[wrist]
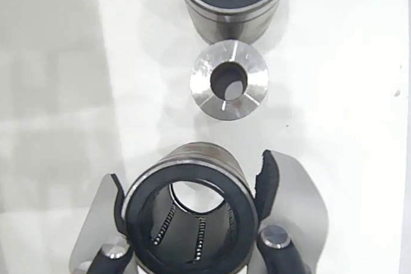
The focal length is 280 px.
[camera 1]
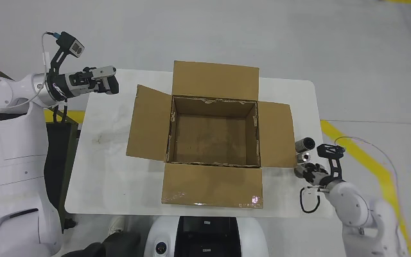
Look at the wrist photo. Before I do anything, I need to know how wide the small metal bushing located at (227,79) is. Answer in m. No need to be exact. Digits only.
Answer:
0.04
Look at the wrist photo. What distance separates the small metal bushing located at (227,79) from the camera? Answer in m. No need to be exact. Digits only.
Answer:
0.14
